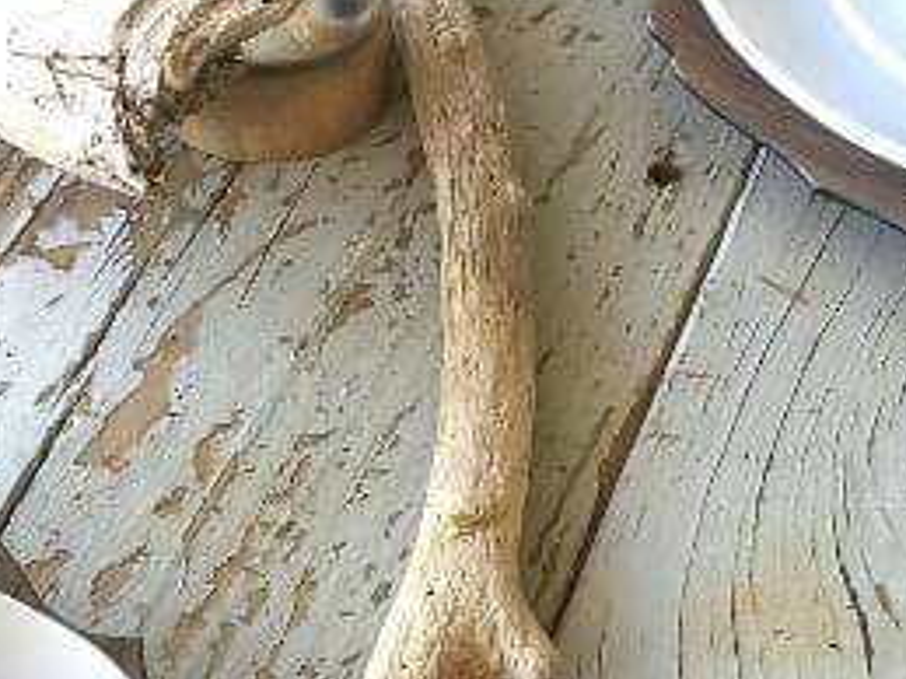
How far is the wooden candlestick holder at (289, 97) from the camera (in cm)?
72.4
